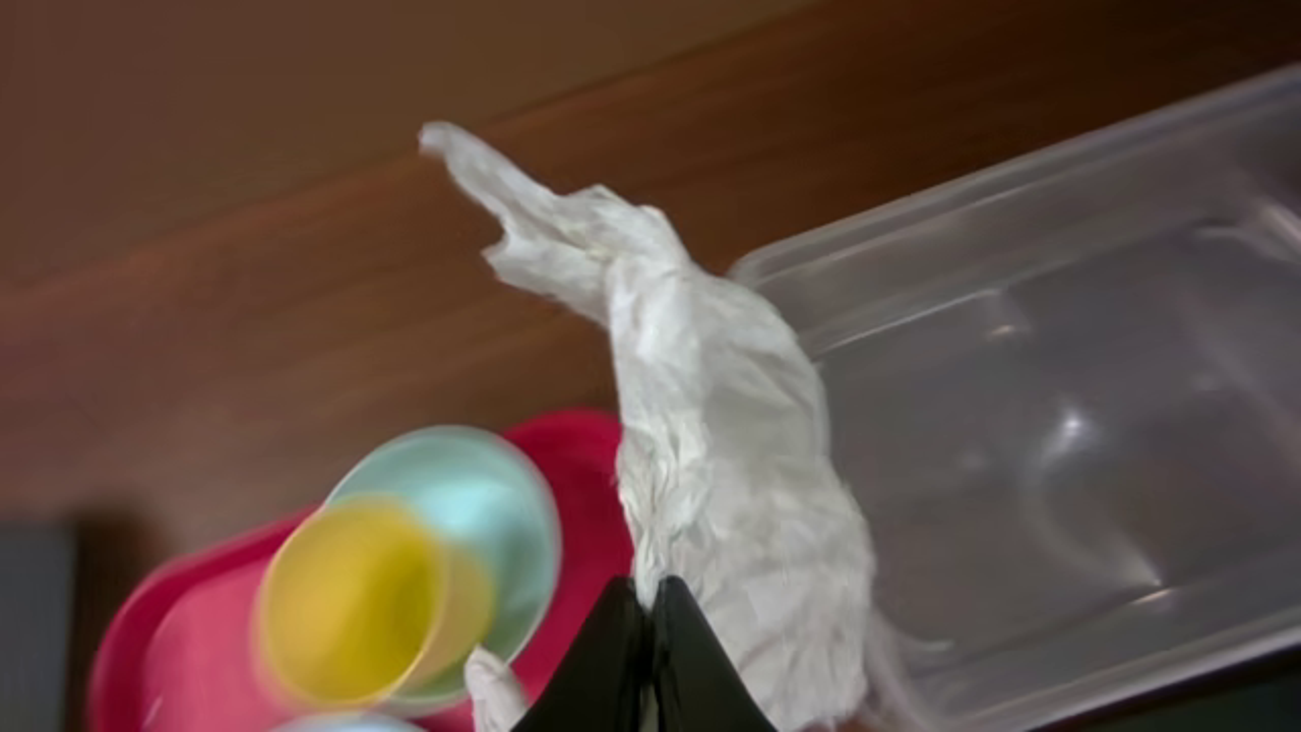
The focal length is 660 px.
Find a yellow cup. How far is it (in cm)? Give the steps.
Location: (377, 596)
Edge pixels: (290, 536), (430, 676)
Size in the image = √((430 − 290)² + (676 − 536)²) = 198 px
Real size ≈ 7.9 cm
Distance = focal length × real size ÷ size in the image = 660 × 7.9 ÷ 198 = 26.3 cm
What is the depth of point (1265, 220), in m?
0.344
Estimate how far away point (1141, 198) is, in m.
0.312
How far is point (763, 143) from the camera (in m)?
0.417
